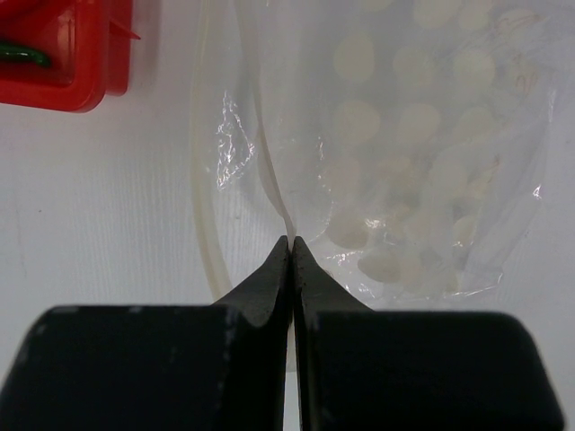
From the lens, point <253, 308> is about 3 in away.
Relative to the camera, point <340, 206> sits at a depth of 12 in.
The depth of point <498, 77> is 11 in.
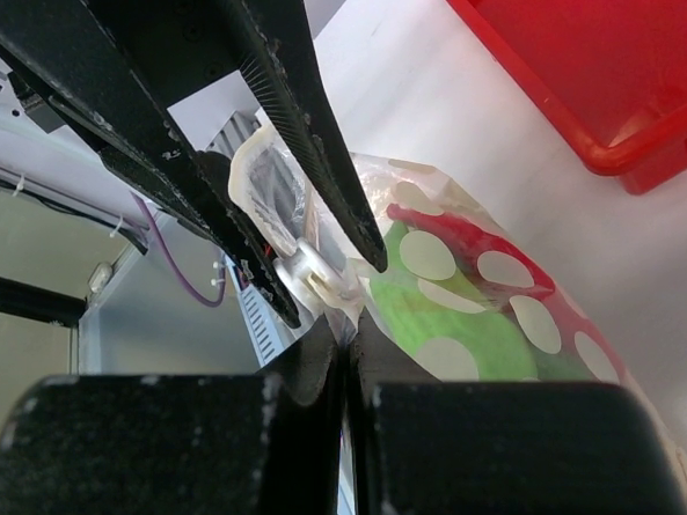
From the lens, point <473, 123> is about 17 in away.
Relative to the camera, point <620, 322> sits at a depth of 12 in.
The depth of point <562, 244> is 13 in.
